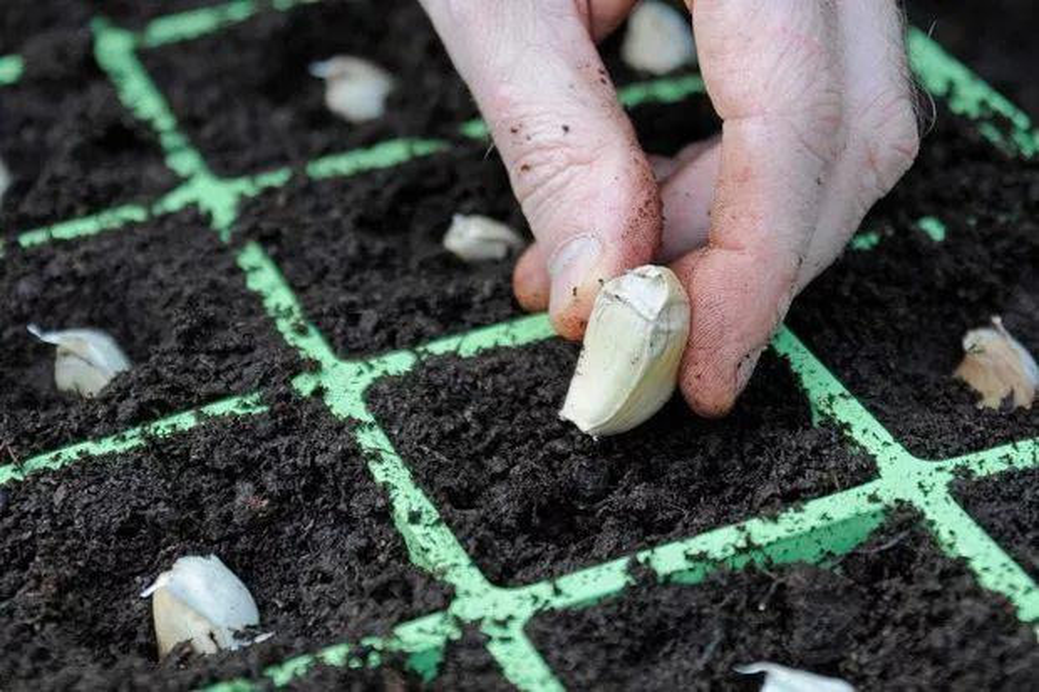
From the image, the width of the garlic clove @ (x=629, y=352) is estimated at 1.8 centimeters.
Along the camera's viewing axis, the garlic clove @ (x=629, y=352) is 39.6 centimeters out.
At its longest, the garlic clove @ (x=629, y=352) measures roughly 3.3 centimeters.
